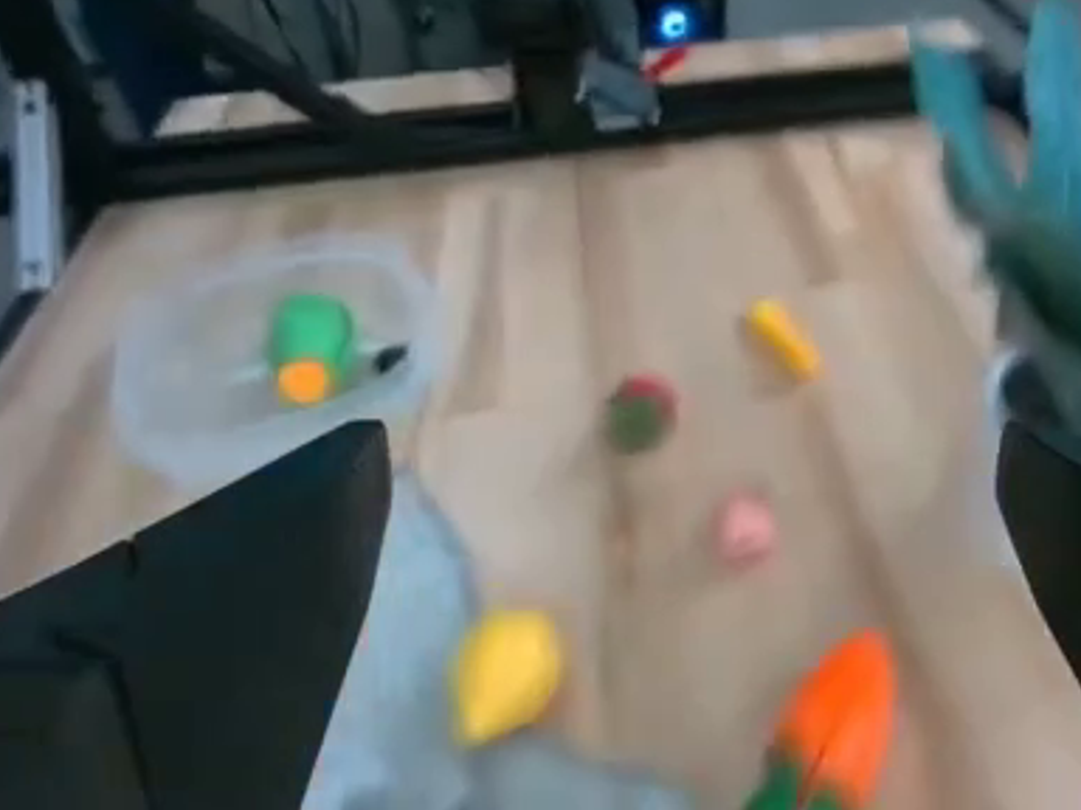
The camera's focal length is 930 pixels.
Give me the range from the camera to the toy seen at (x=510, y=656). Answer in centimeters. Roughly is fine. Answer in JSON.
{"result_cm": 35}
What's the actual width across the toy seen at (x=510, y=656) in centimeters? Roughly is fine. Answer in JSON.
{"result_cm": 4}
